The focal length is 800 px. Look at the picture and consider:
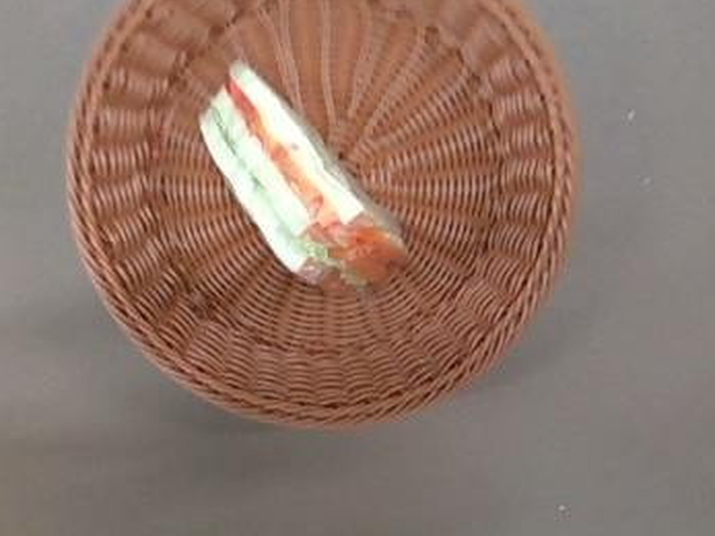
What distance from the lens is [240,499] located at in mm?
566

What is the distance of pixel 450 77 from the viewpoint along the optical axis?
1.640ft

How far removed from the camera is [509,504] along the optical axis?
573 millimetres

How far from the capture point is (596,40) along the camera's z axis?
1.677 feet

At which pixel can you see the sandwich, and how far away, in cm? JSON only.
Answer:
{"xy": [299, 182], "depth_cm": 41.6}

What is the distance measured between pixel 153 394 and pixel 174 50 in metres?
0.23

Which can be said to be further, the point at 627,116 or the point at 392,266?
the point at 627,116

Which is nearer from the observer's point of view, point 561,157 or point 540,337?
point 561,157

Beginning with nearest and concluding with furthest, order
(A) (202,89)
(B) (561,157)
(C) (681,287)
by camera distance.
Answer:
(B) (561,157) → (A) (202,89) → (C) (681,287)

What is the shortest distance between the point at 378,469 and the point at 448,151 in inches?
8.90

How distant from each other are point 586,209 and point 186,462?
0.32 metres

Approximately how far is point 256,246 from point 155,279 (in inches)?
2.65

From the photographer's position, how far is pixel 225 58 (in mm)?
497

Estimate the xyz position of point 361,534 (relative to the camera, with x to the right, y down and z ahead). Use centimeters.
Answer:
(0.3, 19.8, 57.5)

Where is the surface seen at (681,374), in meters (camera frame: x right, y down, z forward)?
(0.224, 0.074, 0.556)

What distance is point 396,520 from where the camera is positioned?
1.880 ft

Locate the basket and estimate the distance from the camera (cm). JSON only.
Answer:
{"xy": [159, 275], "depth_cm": 50.8}

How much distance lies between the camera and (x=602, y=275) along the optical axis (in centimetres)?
54.0

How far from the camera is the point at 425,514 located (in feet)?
1.88
